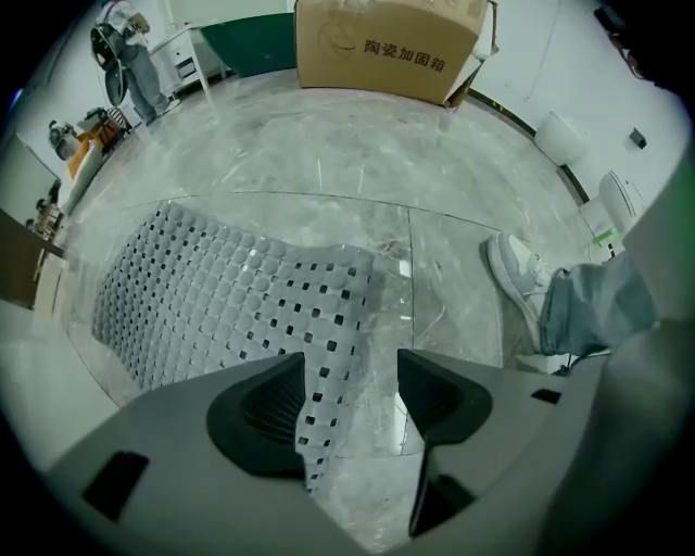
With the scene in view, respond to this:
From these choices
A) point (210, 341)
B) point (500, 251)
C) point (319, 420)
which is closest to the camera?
point (319, 420)

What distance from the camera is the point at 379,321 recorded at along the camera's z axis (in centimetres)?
21.8

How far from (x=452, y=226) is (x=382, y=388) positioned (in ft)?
1.005

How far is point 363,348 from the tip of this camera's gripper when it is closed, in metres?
0.107

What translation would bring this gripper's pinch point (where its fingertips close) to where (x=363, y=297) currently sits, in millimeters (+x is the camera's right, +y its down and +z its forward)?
(7, -26, 79)

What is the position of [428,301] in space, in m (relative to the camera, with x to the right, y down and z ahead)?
(0.119, 0.042, 0.233)

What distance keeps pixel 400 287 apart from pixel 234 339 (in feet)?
0.820

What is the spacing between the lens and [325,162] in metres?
0.314

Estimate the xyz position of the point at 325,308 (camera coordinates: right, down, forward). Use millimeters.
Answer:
(-29, 41, 186)

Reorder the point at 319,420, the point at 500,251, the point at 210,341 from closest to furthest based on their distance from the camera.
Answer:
the point at 319,420 < the point at 210,341 < the point at 500,251

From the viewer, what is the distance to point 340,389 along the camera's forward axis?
0.516 feet

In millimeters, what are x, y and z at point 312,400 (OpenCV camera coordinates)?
(-42, 139, 151)

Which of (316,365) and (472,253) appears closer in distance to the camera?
(316,365)

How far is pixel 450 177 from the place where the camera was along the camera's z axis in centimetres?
33.8

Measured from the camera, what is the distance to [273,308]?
20.5 cm

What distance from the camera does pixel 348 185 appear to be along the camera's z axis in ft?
0.967

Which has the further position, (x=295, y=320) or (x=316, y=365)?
(x=295, y=320)

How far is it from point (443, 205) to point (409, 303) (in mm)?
225

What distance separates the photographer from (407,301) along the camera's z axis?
0.231m

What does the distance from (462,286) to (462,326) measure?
6.7 cm

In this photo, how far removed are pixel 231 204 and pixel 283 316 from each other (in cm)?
24.6

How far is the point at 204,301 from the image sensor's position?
7.96 inches

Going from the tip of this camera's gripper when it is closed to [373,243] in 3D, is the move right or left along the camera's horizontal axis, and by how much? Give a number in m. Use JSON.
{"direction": "right", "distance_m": 0.029}

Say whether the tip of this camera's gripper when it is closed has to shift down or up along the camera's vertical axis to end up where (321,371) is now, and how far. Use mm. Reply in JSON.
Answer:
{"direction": "down", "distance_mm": 55}

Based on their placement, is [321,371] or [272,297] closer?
[321,371]

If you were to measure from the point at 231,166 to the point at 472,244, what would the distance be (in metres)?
0.562

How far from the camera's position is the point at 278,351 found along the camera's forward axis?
0.604 ft
